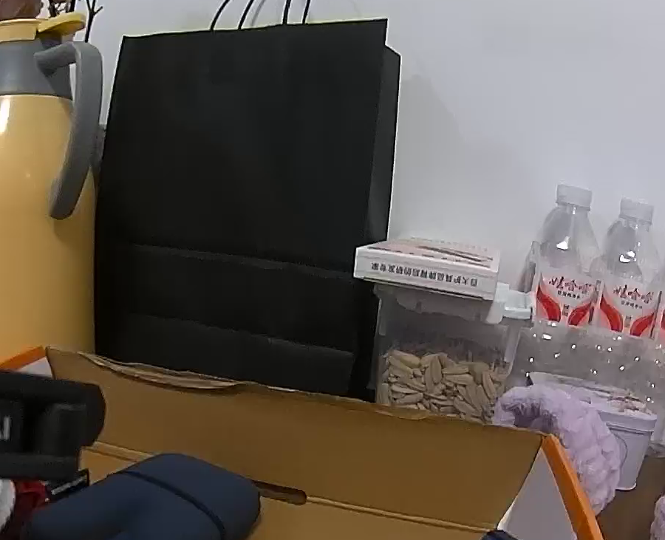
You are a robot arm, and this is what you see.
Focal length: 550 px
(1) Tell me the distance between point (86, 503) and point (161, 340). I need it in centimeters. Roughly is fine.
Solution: 28 centimeters or so.
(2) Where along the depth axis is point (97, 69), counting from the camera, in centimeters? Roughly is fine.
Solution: Around 33 centimeters.
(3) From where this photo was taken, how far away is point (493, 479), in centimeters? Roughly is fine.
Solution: Estimated at 28 centimeters.
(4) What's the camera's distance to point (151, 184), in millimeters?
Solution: The depth is 462 millimeters.
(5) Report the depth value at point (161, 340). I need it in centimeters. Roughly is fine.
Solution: It's roughly 46 centimeters from the lens.
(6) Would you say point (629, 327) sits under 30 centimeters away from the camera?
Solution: no
